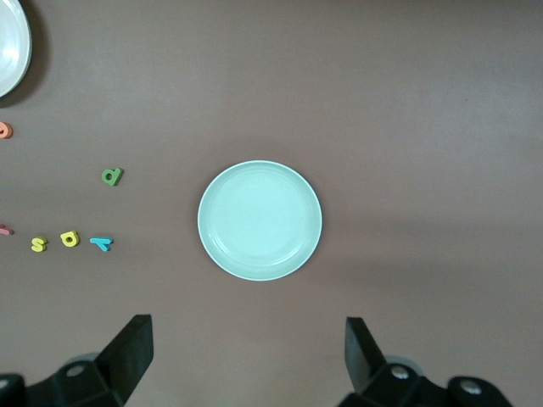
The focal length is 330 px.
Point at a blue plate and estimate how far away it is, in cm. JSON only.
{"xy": [259, 212], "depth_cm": 54.2}
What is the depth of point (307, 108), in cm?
51.4
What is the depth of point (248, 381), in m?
0.610
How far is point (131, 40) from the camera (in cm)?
49.8
